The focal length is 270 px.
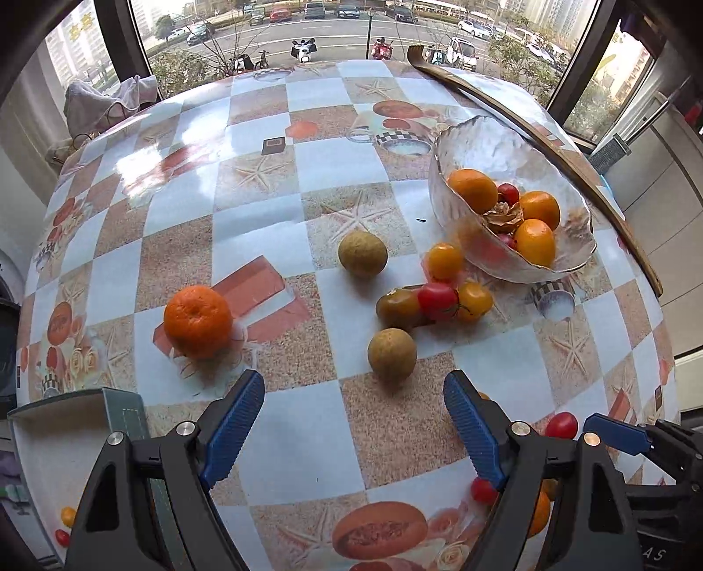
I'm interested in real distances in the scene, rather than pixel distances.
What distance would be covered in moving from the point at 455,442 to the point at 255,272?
154mm

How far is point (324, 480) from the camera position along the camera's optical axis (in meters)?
0.119

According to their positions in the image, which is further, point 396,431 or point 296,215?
point 296,215

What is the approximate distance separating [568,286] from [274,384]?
22.3 cm

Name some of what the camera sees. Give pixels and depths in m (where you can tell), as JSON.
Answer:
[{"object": "brown round fruit", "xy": [392, 354], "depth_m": 0.123}, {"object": "mandarin", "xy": [198, 320], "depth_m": 0.115}, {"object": "glass bowl", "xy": [474, 126]}]

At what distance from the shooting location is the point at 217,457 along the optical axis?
0.212 ft

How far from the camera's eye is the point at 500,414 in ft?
0.255

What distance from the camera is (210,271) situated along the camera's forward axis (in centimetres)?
15.6

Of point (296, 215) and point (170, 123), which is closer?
point (296, 215)

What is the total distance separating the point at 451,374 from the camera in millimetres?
108

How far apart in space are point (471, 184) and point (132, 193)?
29.1 centimetres

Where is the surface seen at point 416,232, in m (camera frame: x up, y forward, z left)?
(0.045, 0.173, -0.042)

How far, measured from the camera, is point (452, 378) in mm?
105

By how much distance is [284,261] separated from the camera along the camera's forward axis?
16.1cm

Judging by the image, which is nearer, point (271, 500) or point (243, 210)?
point (271, 500)

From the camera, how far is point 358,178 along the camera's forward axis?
0.187m

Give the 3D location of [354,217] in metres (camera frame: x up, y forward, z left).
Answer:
(0.055, 0.174, 0.000)

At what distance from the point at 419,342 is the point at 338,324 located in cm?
4.6
